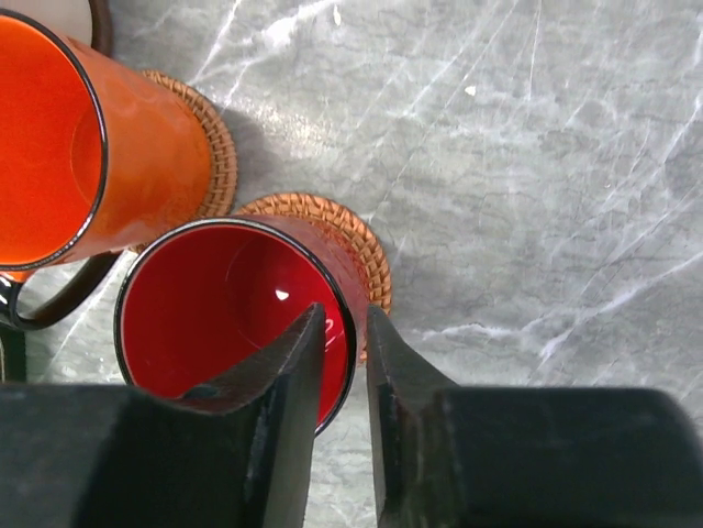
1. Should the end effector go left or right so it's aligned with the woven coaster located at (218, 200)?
left
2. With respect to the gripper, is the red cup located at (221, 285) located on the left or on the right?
left
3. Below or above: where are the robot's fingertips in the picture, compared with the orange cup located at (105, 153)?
below
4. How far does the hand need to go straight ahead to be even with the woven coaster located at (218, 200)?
3.6 inches
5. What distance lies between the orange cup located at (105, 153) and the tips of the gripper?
3.8 inches
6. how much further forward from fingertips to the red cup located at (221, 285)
1.9 inches
